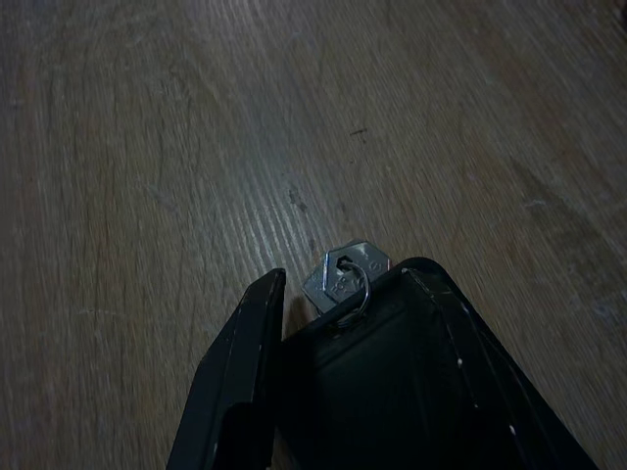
* **farther item, pixel (462, 189) vs pixel (19, 149):** Pixel (19, 149)
* **pixel (24, 48) distance from lens:** 176 mm
* **camera depth of pixel (171, 297):** 136 mm
* **farther target (pixel (183, 126), pixel (381, 317)):** Pixel (183, 126)
* **depth to pixel (273, 323):** 87 mm
